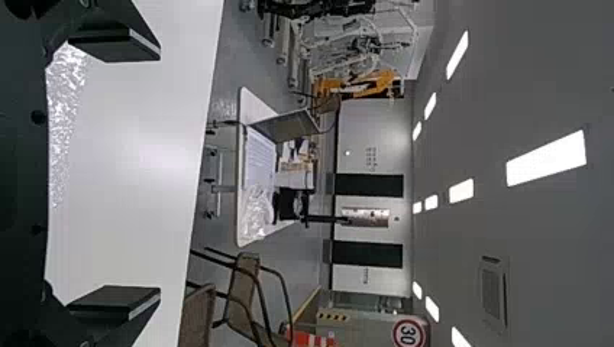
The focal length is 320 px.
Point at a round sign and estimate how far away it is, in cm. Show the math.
Pixel: (407, 330)
Edges: (393, 333), (425, 333)
Size in the image = 425 − 393 = 32 px
True size ≈ 43.2 cm
Depth = focal length × true size / size in the image = 320 × 43.2 / 32 = 432.0 cm
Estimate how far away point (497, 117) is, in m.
3.834
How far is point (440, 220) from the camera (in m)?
6.506
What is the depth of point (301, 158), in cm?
200.1
